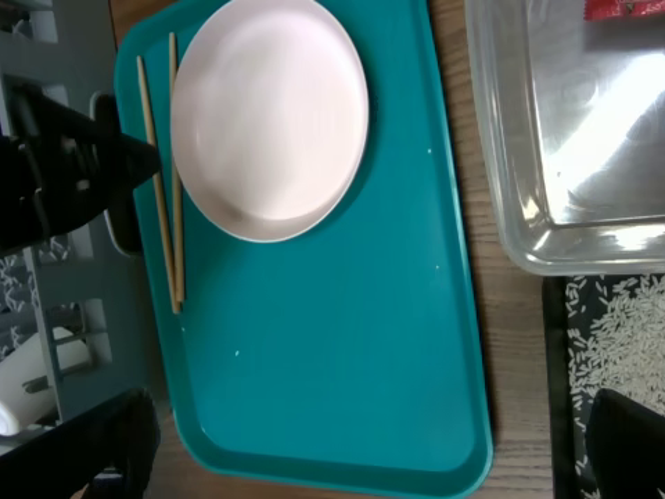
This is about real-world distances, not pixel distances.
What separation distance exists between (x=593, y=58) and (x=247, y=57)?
252 mm

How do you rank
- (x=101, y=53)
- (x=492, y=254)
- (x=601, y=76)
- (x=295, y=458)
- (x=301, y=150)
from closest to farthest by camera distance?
(x=601, y=76), (x=492, y=254), (x=301, y=150), (x=295, y=458), (x=101, y=53)

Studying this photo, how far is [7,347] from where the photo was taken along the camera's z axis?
1.890 ft

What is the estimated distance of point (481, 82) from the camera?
18.5cm

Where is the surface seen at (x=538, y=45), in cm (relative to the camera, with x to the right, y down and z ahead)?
(12.4, -12.3, 25.9)

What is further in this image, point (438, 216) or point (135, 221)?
point (135, 221)

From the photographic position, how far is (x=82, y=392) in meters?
0.396

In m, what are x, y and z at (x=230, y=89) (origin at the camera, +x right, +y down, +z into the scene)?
(-0.083, -0.132, 0.377)

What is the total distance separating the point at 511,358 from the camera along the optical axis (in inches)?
11.35

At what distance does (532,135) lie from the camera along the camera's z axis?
10.47 inches

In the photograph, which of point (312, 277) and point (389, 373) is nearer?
point (389, 373)

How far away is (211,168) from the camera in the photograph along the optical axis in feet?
1.284

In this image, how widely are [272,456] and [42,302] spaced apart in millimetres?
229

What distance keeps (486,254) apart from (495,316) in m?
0.042

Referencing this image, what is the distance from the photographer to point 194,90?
0.382 meters

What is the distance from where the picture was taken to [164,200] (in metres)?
0.431

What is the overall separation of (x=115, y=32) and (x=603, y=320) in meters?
0.485
